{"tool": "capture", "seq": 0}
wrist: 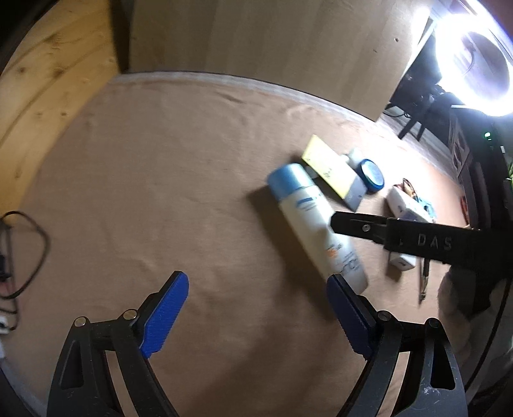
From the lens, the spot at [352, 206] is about twenty-two centimetres away.
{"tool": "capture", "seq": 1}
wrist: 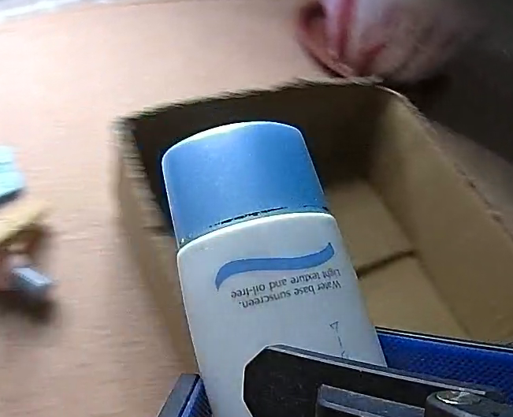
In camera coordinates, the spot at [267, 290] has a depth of twelve centimetres.
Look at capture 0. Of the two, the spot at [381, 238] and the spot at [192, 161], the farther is the spot at [192, 161].
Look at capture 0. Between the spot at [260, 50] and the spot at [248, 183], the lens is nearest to the spot at [248, 183].
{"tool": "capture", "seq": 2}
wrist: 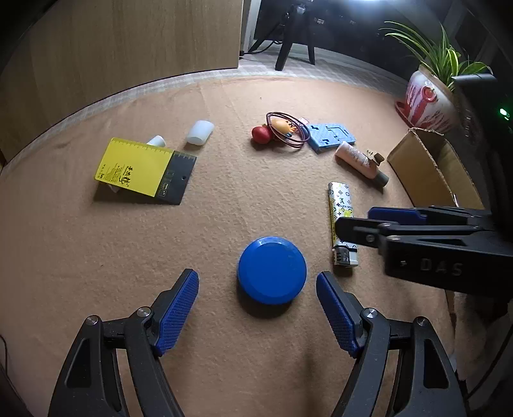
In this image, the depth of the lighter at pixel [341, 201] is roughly eighteen centimetres.
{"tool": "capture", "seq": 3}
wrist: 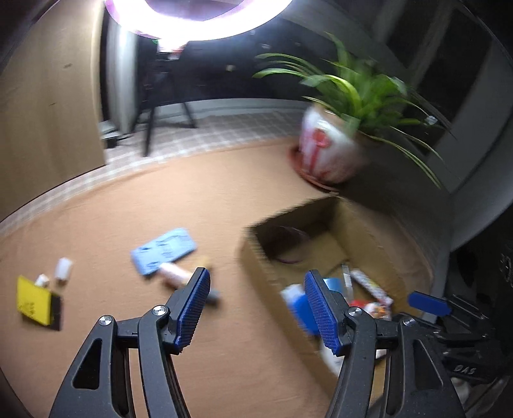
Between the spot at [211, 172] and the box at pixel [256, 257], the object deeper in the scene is the spot at [211, 172].
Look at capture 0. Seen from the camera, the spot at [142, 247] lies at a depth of fifteen centimetres.
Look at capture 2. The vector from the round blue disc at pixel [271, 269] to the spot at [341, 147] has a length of sixteen centimetres.
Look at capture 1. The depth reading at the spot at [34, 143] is twenty-eight centimetres.
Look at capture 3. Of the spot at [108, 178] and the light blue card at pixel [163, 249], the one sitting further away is the spot at [108, 178].
